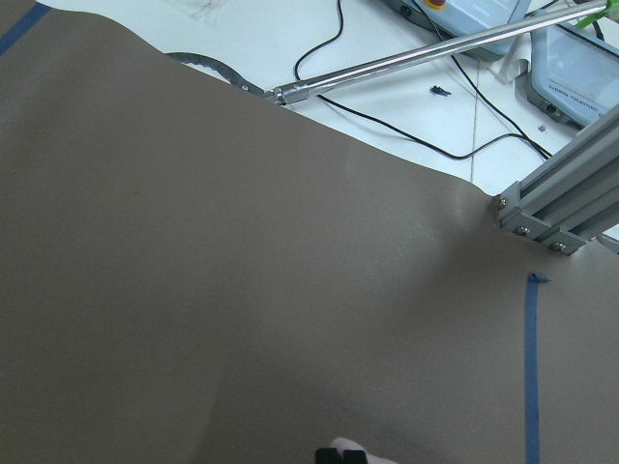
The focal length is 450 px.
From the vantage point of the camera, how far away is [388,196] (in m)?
0.332

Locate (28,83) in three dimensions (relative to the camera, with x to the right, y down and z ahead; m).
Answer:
(-0.177, -0.095, 0.281)

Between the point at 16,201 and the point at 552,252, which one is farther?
the point at 552,252

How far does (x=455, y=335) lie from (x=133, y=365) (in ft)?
0.637

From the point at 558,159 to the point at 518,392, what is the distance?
0.158 meters

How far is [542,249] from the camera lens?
35.4 centimetres

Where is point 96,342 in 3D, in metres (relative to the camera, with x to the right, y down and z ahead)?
(-0.107, 0.054, 0.225)

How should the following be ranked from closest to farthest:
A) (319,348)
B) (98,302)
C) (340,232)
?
(98,302) → (319,348) → (340,232)

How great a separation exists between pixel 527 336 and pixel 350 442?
0.153 metres

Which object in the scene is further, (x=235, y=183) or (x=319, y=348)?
(x=235, y=183)

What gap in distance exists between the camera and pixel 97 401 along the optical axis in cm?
21.3

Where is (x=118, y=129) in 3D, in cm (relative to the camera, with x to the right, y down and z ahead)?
(-12.2, -6.7, 28.7)

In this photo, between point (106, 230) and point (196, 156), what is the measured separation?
7.6cm

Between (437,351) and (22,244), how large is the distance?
0.246m

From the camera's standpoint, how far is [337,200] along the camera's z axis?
0.315 metres

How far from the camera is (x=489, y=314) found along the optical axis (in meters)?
0.309

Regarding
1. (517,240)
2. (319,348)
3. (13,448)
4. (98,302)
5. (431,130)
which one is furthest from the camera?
(431,130)

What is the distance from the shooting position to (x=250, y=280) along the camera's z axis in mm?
266

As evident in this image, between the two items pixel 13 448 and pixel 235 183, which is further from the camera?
pixel 235 183

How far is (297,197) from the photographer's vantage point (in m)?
0.305

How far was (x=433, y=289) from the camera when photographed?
305 millimetres

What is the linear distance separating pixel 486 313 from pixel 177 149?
236mm

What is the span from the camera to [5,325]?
215 mm
